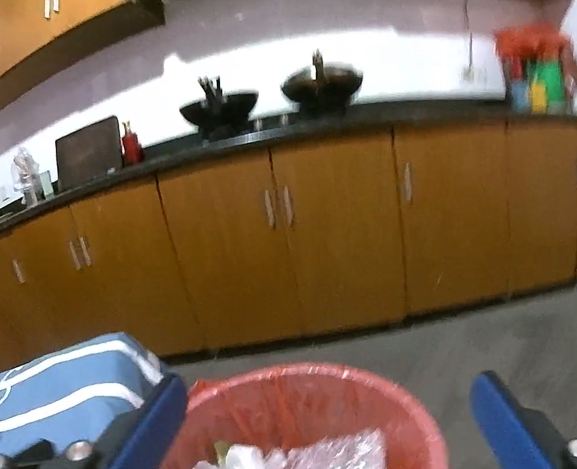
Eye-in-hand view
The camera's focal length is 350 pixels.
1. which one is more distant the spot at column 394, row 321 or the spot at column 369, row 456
The spot at column 394, row 321
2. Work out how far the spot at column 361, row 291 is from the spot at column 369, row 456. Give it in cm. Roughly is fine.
About 89 cm
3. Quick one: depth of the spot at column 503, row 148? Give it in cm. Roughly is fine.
About 100 cm
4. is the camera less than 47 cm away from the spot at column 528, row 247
No
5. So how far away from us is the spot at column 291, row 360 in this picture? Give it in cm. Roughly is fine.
About 119 cm
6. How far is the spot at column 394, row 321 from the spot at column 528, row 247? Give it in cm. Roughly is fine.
About 59 cm
